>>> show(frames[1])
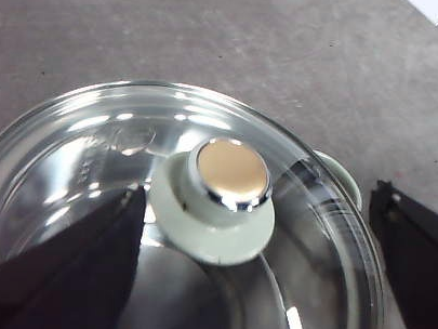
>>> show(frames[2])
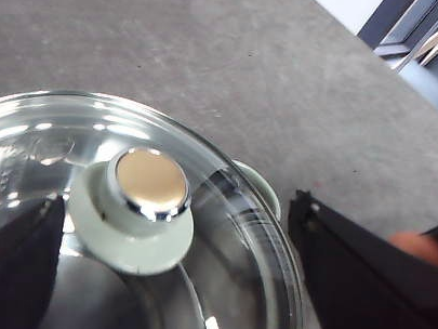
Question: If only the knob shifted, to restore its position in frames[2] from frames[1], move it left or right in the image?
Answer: Left.

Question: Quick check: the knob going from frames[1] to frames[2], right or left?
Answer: Left.

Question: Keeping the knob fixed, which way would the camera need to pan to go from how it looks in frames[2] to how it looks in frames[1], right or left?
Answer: Left.

